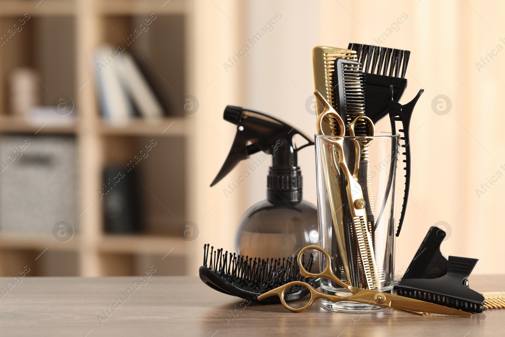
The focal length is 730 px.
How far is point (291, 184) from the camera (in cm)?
66.0
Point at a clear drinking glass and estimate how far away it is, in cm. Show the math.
Location: (363, 228)
Edge pixels: (357, 137), (357, 309)
Span in the image = 309 − 137 = 172 px
Physical span ≈ 13.8 cm
Depth = focal length × physical span ÷ span in the image = 730 × 13.8 ÷ 172 = 58.6 cm
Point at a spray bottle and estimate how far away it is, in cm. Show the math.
Location: (283, 187)
Edge pixels: (256, 111), (286, 257)
Span in the image = √((286 − 256)² + (257 − 111)²) = 149 px
Physical span ≈ 13.5 cm
Depth = focal length × physical span ÷ span in the image = 730 × 13.5 ÷ 149 = 66.1 cm
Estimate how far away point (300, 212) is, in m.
0.659
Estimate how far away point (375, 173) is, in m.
0.582
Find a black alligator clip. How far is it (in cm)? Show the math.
Location: (404, 137)
Edge pixels: (392, 86), (396, 235)
Span in the image = √((396 − 392)² + (235 − 86)²) = 149 px
Physical span ≈ 11.9 cm
Depth = focal length × physical span ÷ span in the image = 730 × 11.9 ÷ 149 = 58.3 cm
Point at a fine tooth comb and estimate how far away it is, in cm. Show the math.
Location: (348, 114)
Edge pixels: (345, 59), (380, 281)
Span in the image = √((380 − 345)² + (281 − 59)²) = 225 px
Physical span ≈ 17.9 cm
Depth = focal length × physical span ÷ span in the image = 730 × 17.9 ÷ 225 = 58.1 cm
